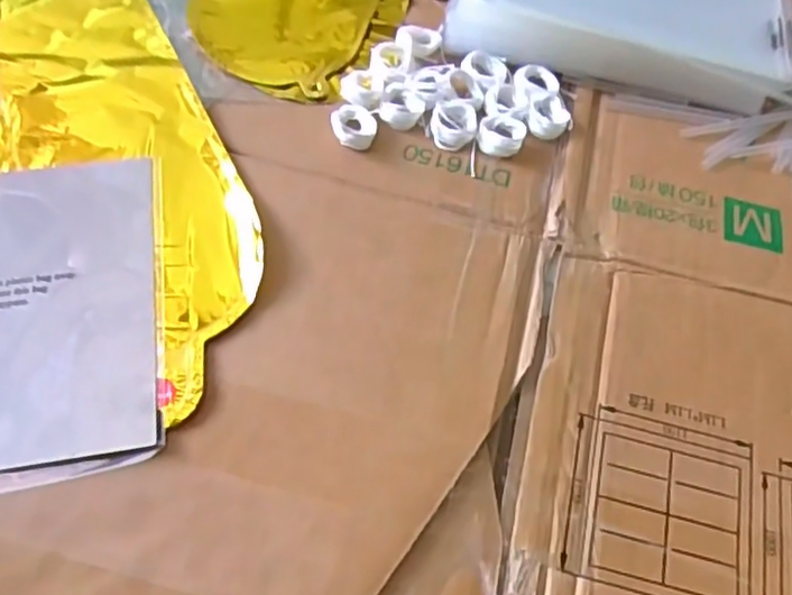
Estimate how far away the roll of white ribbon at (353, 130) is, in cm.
41.1
